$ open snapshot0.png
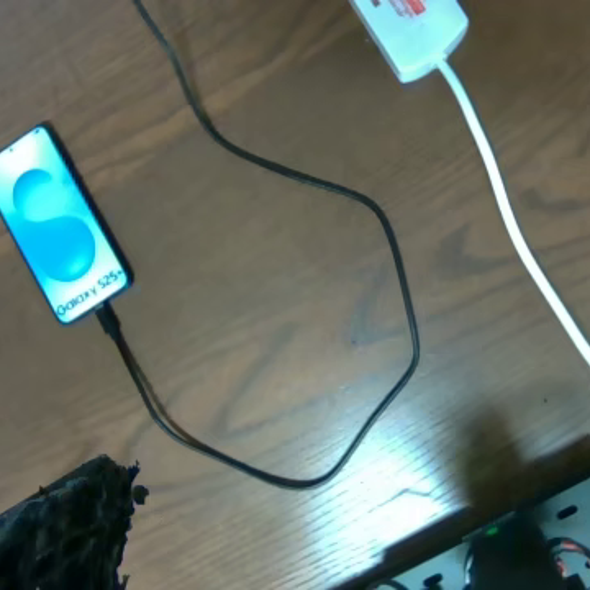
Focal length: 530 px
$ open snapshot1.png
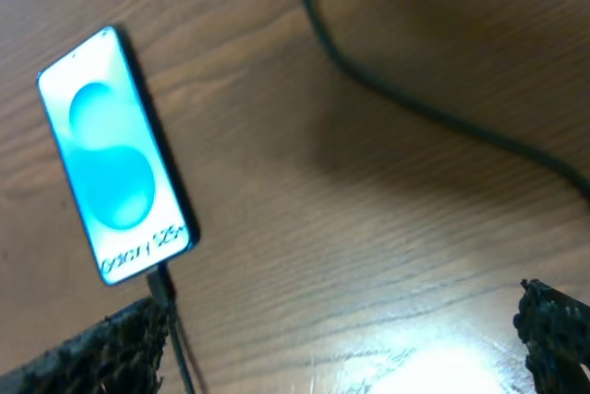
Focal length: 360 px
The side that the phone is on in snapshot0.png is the left.
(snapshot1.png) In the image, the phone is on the left.
